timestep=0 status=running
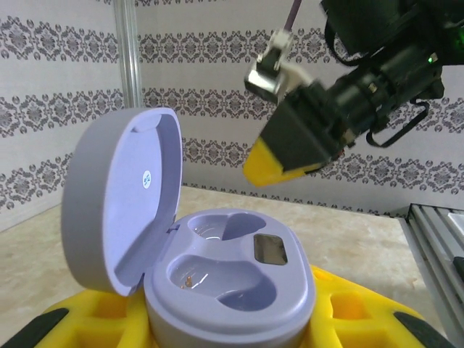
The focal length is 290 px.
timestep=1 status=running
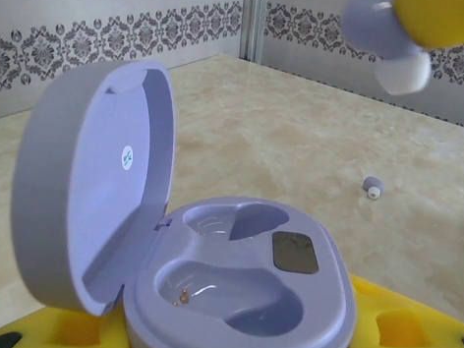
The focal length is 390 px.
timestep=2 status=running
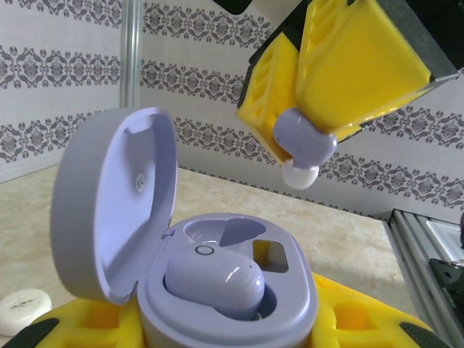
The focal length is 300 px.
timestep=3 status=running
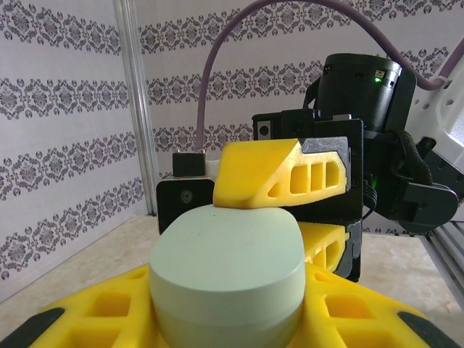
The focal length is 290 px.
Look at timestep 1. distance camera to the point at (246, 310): 0.07 m.
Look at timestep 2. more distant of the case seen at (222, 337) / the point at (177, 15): The point at (177, 15).
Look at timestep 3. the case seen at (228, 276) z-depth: 0.06 m.
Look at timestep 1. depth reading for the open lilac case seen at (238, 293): 0.07 m.
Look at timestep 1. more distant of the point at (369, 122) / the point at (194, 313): The point at (369, 122).
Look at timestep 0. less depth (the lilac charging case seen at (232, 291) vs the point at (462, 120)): The lilac charging case seen at (232, 291).
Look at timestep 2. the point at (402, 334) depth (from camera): 0.06 m.
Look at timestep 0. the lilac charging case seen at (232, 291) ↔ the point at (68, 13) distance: 0.73 m.
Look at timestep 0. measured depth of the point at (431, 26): 0.24 m.
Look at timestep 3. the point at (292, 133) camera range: 0.16 m.
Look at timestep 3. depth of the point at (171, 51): 0.74 m.
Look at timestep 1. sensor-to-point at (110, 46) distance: 0.59 m.
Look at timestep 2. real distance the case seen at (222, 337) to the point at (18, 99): 0.64 m.
